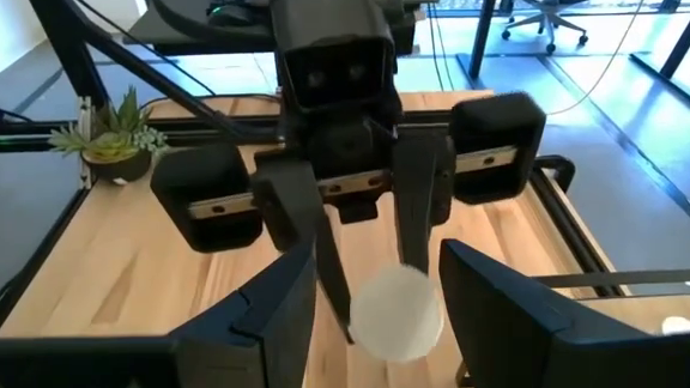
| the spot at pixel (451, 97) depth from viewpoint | 83.2 cm |
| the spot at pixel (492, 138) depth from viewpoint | 19.9 cm |
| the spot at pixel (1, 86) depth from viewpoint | 264.6 cm |
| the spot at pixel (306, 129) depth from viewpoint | 19.3 cm |
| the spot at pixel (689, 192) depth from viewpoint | 186.9 cm |
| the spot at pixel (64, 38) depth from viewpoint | 57.7 cm |
